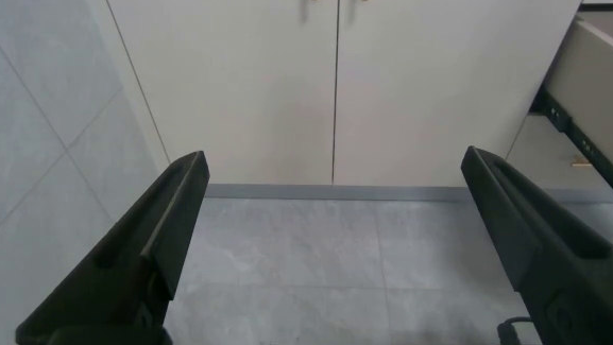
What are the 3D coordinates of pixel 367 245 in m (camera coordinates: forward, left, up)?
(0.921, -0.161, -0.196)

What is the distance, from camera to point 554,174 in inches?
33.48

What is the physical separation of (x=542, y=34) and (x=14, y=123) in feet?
2.858

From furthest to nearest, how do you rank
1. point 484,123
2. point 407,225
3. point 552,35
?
point 407,225 > point 484,123 > point 552,35

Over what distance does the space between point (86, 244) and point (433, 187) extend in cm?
85.4

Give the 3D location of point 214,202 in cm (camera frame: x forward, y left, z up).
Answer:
(104.5, 28.0, -9.0)

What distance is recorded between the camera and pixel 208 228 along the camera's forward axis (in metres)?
0.979

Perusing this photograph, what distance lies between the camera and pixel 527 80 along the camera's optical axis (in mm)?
681

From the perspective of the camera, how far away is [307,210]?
101.7 cm

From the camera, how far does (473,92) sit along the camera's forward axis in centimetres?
70.7

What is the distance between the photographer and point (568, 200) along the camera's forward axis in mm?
971

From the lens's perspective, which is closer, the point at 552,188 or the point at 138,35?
the point at 138,35

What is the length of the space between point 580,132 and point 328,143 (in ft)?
1.593

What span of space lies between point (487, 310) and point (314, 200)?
1.731ft

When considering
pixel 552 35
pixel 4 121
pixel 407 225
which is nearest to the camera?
pixel 4 121

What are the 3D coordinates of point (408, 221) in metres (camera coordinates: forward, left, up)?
(0.975, -0.288, -0.139)

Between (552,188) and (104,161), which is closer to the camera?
(104,161)

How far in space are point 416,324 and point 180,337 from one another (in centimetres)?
52.9

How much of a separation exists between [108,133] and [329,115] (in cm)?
45.6

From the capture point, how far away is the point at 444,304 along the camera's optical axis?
2.612 feet

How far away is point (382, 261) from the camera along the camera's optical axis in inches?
34.78

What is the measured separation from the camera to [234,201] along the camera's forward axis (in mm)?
1048
